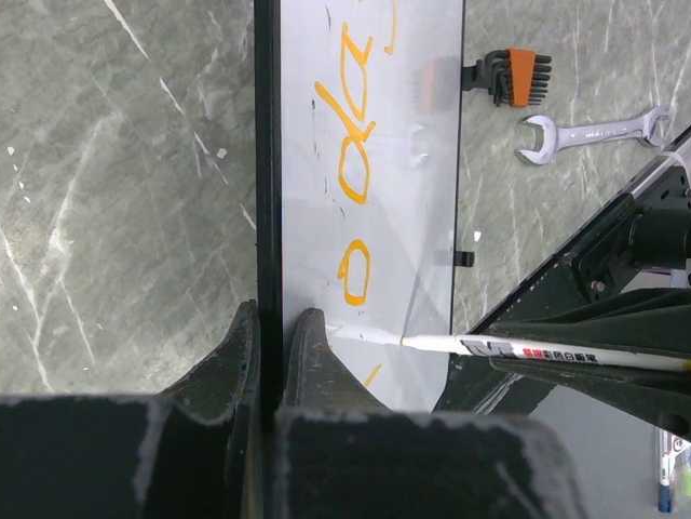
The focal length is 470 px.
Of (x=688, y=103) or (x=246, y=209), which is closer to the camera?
(x=246, y=209)

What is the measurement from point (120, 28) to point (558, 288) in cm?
45.3

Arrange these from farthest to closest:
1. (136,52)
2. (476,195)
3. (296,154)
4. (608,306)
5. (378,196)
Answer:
(476,195) → (136,52) → (608,306) → (378,196) → (296,154)

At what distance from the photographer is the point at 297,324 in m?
0.130

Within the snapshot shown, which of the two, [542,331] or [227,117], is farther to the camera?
[227,117]

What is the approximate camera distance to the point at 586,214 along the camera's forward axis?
1.672 ft

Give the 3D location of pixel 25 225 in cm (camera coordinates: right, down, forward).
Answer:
(-19.4, -2.1, 26.5)

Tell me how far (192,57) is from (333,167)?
203 millimetres

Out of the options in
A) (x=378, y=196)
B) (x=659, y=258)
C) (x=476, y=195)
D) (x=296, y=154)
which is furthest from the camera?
(x=659, y=258)

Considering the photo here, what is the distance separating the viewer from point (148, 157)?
0.296 meters

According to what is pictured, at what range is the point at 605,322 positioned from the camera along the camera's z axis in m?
0.201

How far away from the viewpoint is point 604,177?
1.696 feet

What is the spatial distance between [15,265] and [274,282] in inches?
9.05

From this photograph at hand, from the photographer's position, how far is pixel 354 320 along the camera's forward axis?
186 mm

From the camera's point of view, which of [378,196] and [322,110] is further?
[378,196]

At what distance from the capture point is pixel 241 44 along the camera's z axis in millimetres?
317

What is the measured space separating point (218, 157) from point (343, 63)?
0.176 metres

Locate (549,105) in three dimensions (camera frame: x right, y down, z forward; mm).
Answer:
(195, -148, 465)

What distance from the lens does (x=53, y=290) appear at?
0.276 m

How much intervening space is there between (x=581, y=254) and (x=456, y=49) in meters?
0.258

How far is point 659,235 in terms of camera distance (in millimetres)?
502

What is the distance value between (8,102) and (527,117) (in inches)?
16.49

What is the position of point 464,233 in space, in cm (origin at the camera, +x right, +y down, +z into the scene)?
(10.7, -2.4, 43.2)
